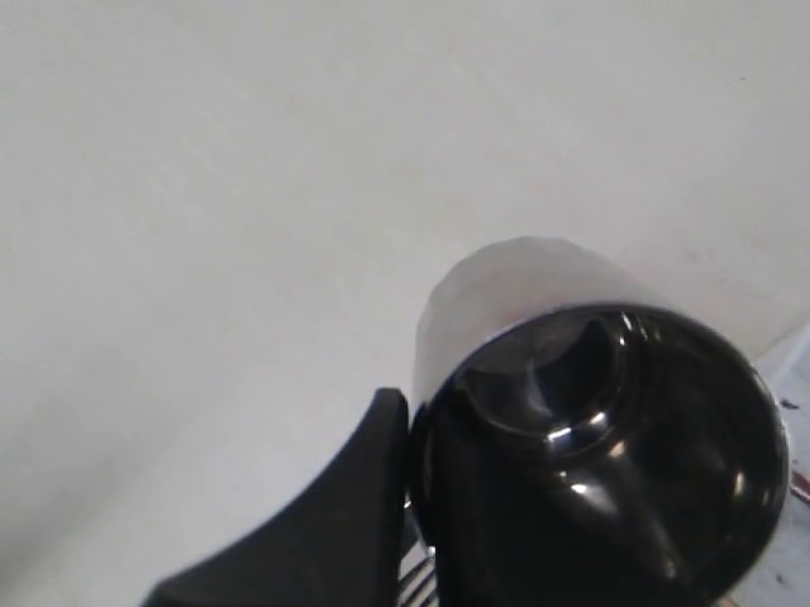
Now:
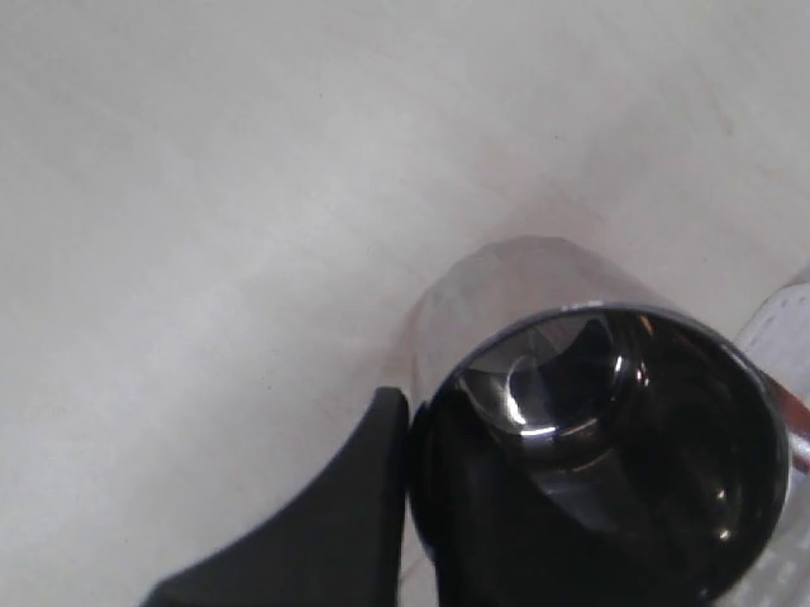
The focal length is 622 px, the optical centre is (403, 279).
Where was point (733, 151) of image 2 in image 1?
[704, 264]
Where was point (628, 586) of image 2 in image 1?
on the gripper
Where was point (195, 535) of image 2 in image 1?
hidden
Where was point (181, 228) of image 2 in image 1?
[341, 318]
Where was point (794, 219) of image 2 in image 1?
[757, 309]
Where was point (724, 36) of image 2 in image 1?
[690, 192]
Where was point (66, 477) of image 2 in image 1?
[267, 468]
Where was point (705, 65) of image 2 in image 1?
[677, 210]
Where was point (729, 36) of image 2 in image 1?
[694, 191]
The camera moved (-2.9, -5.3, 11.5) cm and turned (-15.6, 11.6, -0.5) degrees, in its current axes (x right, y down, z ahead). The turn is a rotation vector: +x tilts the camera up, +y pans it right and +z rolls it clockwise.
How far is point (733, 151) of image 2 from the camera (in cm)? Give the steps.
Same point in image 1: (704, 264)
Lens distortion: small
Corrected for the turn = (704, 264) rotated by (15.6, -11.6, 0.5) degrees = (570, 98)
Shift in x = 570 − 733 = -163 px
Pixels from centre = 570 − 403 = 167 px
Depth = (focal length × move right − pixels from centre × move ahead) ÷ shift = (622 × (-2.9) − 167 × 11.5) ÷ (-163) = (-1803.8 − 1920.5) ÷ (-163) = -3724.3 ÷ (-163) = 22.8 cm
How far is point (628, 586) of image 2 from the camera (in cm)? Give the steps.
Same point in image 1: it moves with the camera, so can't triangulate
Depth ≈ 5.8 cm
